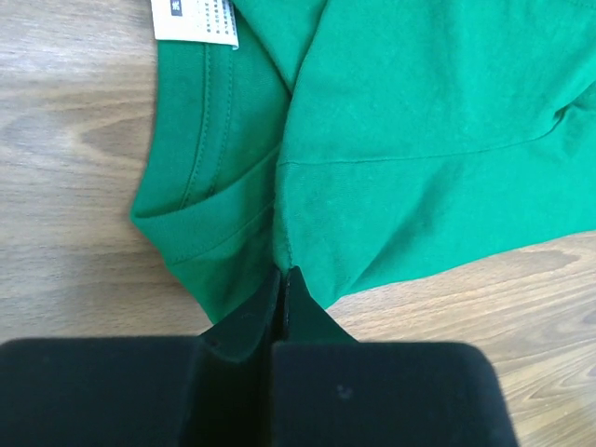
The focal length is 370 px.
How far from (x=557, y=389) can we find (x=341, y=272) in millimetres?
305

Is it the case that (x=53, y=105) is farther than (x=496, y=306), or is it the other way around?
(x=496, y=306)

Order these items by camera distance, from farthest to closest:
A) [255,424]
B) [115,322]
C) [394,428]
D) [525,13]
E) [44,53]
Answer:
[525,13] > [115,322] > [44,53] > [255,424] > [394,428]

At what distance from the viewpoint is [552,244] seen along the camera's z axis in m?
0.274

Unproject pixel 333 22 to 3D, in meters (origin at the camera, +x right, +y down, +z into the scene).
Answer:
(0.014, -0.087, 0.152)

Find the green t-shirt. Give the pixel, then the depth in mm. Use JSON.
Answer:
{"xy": [418, 158], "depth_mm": 188}

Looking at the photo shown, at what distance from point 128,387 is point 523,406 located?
0.388m

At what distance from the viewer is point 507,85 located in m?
0.200

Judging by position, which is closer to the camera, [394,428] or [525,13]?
[394,428]

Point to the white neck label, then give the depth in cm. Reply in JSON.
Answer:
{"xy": [195, 20], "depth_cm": 12.9}

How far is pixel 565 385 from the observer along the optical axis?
0.346 metres

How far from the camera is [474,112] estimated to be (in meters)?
0.194

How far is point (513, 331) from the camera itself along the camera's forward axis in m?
0.282

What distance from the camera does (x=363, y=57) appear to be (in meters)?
0.162

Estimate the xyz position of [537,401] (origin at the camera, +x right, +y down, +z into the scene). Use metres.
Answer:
(0.217, 0.159, 0.330)

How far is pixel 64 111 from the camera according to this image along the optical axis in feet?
0.404

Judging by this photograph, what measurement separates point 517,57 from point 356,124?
109 millimetres

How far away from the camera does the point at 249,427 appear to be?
64 mm

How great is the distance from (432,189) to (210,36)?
131 millimetres
